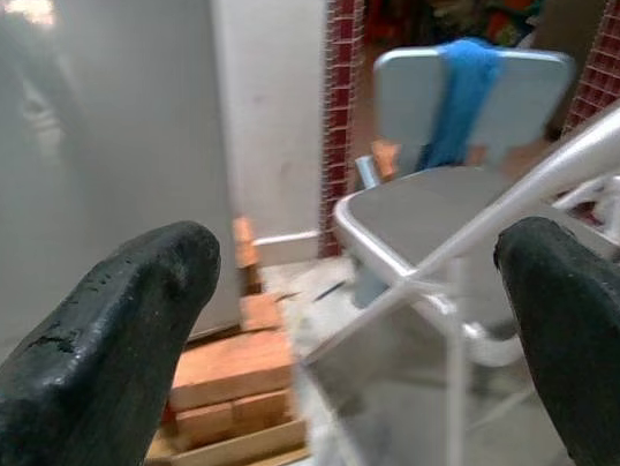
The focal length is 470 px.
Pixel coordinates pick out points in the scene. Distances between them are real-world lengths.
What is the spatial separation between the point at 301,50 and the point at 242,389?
28.14 inches

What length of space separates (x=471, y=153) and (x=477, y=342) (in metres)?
0.48

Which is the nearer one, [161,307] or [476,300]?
[161,307]

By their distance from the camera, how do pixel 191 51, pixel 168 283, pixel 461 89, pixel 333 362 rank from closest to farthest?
pixel 168 283, pixel 191 51, pixel 461 89, pixel 333 362

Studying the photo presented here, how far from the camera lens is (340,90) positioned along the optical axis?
107.5 cm

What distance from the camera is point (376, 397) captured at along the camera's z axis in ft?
3.13

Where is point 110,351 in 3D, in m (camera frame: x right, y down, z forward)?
(-0.027, 0.016, 0.064)

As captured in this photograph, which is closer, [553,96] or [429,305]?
[429,305]

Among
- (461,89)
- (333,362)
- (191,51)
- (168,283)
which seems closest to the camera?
(168,283)

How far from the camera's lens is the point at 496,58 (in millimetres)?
826

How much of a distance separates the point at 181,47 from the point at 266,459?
0.71 metres

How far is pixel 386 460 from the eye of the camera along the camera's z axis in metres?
0.85

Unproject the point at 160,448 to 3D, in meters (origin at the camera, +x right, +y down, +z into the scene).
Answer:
(-0.276, 0.397, 0.868)

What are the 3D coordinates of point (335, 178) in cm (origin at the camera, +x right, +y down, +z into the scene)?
(6.6, -14.0, 119.3)

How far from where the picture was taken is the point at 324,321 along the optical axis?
1.13 metres

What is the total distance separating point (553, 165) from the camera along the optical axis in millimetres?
414

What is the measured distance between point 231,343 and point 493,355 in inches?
17.85

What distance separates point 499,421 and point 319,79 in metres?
0.82

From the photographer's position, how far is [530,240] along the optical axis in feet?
0.30

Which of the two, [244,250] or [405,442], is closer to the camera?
[405,442]

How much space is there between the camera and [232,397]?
0.81 meters

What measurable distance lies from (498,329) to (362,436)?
418 millimetres

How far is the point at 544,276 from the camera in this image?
8.3 cm
